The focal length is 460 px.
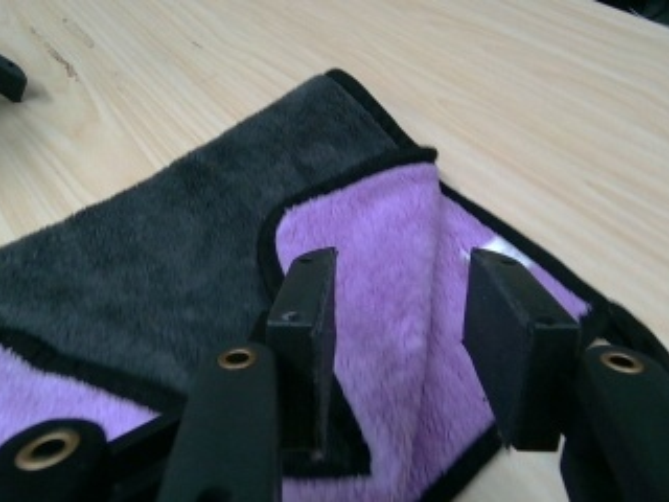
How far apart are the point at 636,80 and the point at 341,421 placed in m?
0.284

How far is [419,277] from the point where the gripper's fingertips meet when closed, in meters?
0.069

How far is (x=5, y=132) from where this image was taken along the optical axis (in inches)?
11.16

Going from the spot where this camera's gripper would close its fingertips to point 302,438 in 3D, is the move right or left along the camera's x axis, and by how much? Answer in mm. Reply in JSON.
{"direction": "left", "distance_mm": 20}

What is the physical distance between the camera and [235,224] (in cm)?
20.9

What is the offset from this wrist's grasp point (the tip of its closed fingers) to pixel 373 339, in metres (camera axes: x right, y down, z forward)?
(0.000, 0.026, 0.052)

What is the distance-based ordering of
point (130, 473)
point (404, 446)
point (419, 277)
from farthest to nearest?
point (419, 277) > point (404, 446) > point (130, 473)

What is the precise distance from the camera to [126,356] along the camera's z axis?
16.8cm

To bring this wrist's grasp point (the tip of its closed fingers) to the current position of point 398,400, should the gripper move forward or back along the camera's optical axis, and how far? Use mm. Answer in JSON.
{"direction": "forward", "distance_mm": 36}

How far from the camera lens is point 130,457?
0.064 metres

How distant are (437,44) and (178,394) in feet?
0.915

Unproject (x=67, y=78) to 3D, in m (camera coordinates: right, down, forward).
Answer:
(-0.181, -0.117, 0.316)

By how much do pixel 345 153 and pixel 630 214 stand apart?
142mm

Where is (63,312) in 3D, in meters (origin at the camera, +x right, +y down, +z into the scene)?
(-0.104, 0.024, 0.180)

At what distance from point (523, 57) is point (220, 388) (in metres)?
0.313

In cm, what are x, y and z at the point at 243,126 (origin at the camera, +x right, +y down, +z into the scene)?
(-4.6, -6.3, 23.2)

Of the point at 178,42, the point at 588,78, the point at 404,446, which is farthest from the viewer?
the point at 178,42

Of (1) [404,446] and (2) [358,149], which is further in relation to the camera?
(2) [358,149]

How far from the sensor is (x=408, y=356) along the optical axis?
0.523 feet

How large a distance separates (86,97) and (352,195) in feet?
0.688

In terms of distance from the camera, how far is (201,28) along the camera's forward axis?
0.346 m

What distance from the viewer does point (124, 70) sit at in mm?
317

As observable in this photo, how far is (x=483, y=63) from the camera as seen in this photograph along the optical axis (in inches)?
11.70

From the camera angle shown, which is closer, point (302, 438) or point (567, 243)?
point (302, 438)

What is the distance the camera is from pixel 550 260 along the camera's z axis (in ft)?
0.644

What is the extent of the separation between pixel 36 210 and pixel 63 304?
8.7 cm

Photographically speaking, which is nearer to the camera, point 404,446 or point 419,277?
point 404,446
